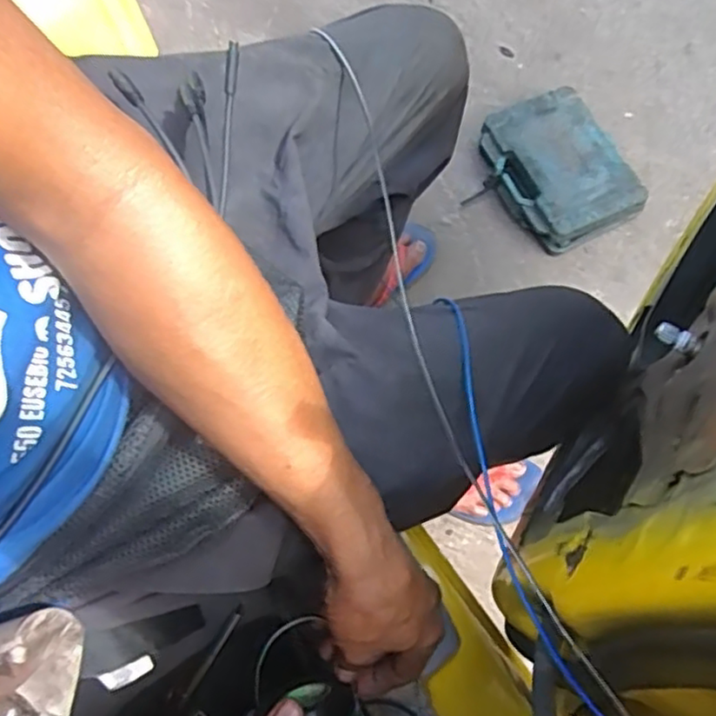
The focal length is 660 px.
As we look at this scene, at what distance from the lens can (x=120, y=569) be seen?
0.382 metres

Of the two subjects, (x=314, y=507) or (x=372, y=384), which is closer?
(x=314, y=507)

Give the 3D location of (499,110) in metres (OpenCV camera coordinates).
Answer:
(0.233, -0.407, 1.088)

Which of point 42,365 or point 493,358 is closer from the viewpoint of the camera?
point 42,365

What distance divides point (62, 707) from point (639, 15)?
1296 mm

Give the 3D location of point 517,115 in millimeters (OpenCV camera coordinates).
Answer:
(255, -389, 1056)

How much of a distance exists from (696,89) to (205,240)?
3.685ft

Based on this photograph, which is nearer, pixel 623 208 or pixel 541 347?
pixel 541 347

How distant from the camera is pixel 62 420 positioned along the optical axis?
0.322 m

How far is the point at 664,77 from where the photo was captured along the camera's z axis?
3.659 ft

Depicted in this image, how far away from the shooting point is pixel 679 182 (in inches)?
42.26

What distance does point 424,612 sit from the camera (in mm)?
408

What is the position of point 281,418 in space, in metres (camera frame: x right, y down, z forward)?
(-0.039, 0.030, 0.333)

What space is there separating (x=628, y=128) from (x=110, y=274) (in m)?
1.045

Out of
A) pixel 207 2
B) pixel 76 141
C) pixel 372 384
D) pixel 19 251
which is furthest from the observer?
pixel 207 2

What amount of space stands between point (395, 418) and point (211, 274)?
187 mm

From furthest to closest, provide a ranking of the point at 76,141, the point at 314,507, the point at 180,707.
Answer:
the point at 180,707
the point at 314,507
the point at 76,141

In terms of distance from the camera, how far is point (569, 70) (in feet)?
3.735

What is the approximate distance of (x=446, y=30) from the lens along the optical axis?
0.592 metres

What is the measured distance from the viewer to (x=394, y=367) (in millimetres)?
460

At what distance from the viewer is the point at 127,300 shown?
29.2cm

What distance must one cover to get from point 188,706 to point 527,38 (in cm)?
113.8

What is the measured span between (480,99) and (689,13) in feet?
1.297
